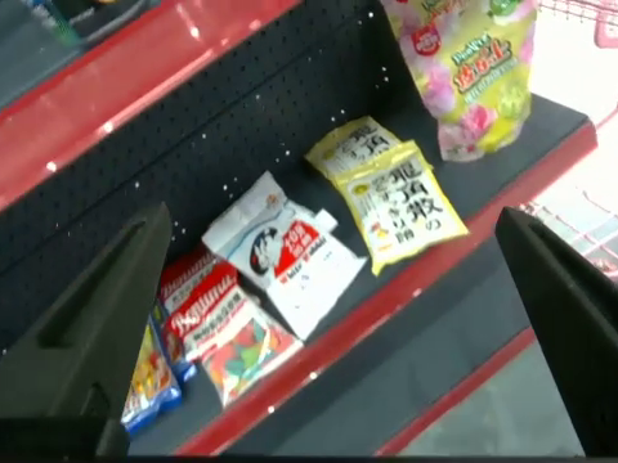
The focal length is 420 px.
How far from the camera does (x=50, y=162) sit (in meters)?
0.236

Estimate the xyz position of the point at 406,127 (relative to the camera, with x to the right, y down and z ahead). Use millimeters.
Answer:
(158, -169, 701)

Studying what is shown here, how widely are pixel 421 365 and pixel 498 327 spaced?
6.74 inches

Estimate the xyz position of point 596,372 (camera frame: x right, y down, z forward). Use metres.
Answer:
(0.056, 0.028, 0.083)

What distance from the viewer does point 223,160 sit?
0.671 meters

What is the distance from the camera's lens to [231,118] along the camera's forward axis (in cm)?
63.8

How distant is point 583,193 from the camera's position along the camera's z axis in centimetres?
107.3

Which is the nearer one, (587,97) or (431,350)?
(431,350)

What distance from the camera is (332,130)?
741 mm

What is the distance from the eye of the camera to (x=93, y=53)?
231mm

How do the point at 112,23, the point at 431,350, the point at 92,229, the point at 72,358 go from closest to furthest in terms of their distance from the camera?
the point at 72,358, the point at 112,23, the point at 92,229, the point at 431,350

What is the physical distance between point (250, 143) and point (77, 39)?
1.476 ft

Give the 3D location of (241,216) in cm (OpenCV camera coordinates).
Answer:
(-10.2, -2.1, 63.3)

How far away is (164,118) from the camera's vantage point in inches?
23.08

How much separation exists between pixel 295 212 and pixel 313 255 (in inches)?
2.88

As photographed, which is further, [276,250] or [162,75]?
[276,250]

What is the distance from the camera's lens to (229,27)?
0.819 ft

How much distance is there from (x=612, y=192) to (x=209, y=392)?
1.063m

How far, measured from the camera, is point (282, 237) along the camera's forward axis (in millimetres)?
600

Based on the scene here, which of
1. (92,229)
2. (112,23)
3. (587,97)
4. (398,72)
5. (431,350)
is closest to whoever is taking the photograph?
(112,23)

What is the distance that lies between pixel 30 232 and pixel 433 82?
575 millimetres

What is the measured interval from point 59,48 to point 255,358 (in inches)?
16.19

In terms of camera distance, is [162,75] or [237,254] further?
[237,254]
